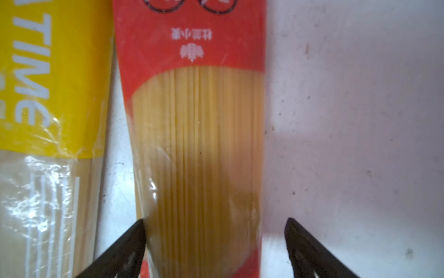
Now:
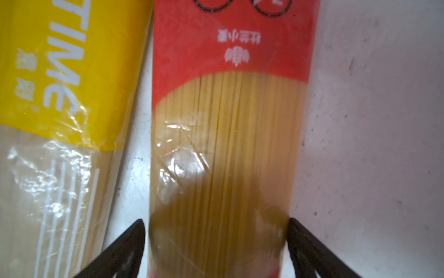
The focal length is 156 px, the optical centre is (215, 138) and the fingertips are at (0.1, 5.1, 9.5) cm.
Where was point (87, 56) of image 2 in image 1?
[54, 70]
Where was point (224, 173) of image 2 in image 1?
[194, 164]
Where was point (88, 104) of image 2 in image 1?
[60, 115]
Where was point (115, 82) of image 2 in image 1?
[85, 91]
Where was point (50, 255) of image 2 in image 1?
[39, 269]
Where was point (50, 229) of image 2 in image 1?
[37, 242]
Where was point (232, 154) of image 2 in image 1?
[198, 145]
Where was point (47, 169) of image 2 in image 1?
[27, 184]
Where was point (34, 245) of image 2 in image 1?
[22, 260]
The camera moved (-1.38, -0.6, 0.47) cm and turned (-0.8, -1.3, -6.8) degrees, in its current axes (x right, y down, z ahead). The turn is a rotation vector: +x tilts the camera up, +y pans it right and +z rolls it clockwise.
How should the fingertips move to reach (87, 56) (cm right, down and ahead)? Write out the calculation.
Match in image 1: (54, 70)
Lens distortion: small
Without the rotation = (54, 70) rotated by (0.8, 1.3, 6.8) degrees = (69, 51)
Disparity in x = 69 - 87 = -18 px
Pixels from centre = 69 - 215 = -146 px
Depth = (focal length · move right - pixels from centre · move ahead) / disparity = (156 · (-1.38) - (-146) · 0.47) / (-18) = (-215.28 - (-68.62)) / (-18) = -146.66 / (-18) = 8.1 cm
Right of the camera ≈ -6.7 cm
Down from the camera ≈ -4.0 cm
Offset = (right, down, depth) - fingertips = (-6.7, -4.0, 8.1) - (0.1, 5.1, 9.5) = (-6.8, -9.1, -1.4) cm
Would closing now pinch that exact spot? no
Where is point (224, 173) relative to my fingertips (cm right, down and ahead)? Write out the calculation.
Match in image 1: (194, 164)
Lens distortion: small
Without the rotation = (194, 164) rotated by (0.8, 1.3, 6.8) degrees = (195, 159)
Disparity in x = 195 - 224 = -29 px
Pixels from centre = 195 - 215 = -20 px
Depth = (focal length · move right - pixels from centre · move ahead) / disparity = (156 · (-1.38) - (-20) · 0.47) / (-29) = (-215.28 - (-9.4)) / (-29) = -205.88 / (-29) = 7.1 cm
Right of the camera = (x - centre x) · depth / focal length = (224 - 215) · 7.1 / 156 = 0.4 cm
Down from the camera = (y - centre y) · depth / focal length = (173 - 138) · 7.1 / 156 = 1.6 cm
Offset = (right, down, depth) - fingertips = (0.4, 1.6, 7.1) - (0.1, 5.1, 9.5) = (0.3, -3.5, -2.4) cm
Would closing now pinch that exact spot? no
